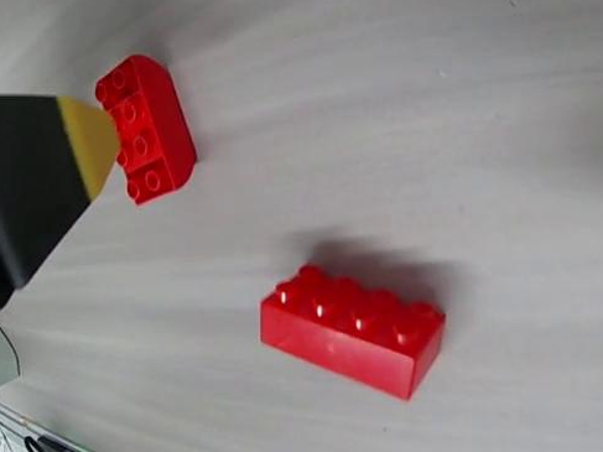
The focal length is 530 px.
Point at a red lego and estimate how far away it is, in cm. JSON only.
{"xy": [375, 339], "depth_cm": 17.6}
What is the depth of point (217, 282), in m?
0.247
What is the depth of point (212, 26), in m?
0.190
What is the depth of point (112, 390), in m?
0.355
